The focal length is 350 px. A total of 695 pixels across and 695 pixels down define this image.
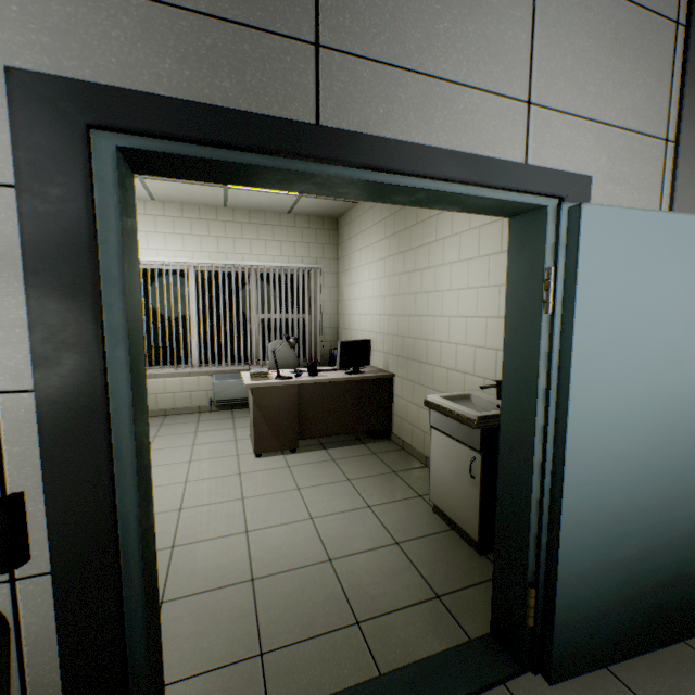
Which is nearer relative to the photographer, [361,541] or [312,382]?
[361,541]

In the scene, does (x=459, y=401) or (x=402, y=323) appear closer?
(x=459, y=401)

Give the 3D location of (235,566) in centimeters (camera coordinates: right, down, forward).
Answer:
(-73, 142, 226)

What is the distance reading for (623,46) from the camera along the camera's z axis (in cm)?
143

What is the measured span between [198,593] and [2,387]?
1801 mm

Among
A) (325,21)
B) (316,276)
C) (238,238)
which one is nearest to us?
(325,21)

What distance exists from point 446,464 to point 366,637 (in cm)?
123

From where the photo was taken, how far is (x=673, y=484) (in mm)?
1587

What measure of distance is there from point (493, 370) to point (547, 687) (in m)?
1.83

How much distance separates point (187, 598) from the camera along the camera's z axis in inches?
78.8

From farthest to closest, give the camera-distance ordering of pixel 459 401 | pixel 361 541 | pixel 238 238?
pixel 238 238, pixel 459 401, pixel 361 541

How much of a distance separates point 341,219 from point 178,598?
5.52 metres

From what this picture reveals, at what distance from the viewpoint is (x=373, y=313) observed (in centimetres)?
493

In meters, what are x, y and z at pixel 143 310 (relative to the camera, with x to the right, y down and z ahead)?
(-3.04, -0.56, 5.18)

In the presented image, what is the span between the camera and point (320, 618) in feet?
6.15

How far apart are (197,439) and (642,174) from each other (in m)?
4.83

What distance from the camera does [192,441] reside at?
14.5 feet

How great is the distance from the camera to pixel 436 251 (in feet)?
11.3

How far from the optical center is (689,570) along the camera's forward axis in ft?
5.49

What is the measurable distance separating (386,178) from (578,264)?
81 cm

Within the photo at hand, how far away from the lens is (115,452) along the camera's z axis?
94 centimetres

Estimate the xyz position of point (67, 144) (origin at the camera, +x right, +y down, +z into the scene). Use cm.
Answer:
(-67, -48, 83)

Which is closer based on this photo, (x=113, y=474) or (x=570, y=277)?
(x=113, y=474)
